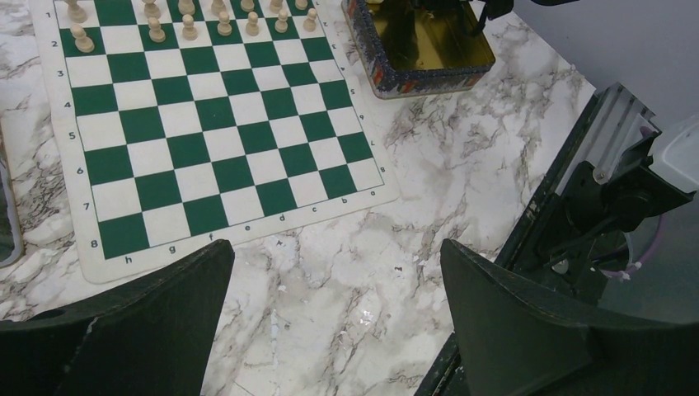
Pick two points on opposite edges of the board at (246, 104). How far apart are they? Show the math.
Real span ≈ 33.3 cm
Edge pixels: (57, 143), (358, 82)
Span in pixels = √((358 − 57)² + (143 − 82)²) = 307 px
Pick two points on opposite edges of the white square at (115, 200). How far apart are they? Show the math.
Real span ≈ 3.5 cm
Edge pixels: (112, 182), (119, 216)
Span in pixels = √((119 − 112)² + (216 − 182)²) = 35 px
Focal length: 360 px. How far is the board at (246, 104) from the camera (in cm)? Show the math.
Depth = focal length × real span / span in pixels = 360 × 33.3 / 307 = 39.0 cm
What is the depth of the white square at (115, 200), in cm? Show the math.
Depth = focal length × real span / span in pixels = 360 × 3.5 / 35 = 36.0 cm
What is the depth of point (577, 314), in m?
0.072
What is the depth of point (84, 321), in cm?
6.7
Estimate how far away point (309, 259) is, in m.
0.381
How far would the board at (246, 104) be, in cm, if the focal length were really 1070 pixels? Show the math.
Depth = focal length × real span / span in pixels = 1070 × 33.3 / 307 = 116.1 cm
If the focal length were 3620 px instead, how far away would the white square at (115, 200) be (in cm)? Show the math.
Depth = focal length × real span / span in pixels = 3620 × 3.5 / 35 = 362.0 cm
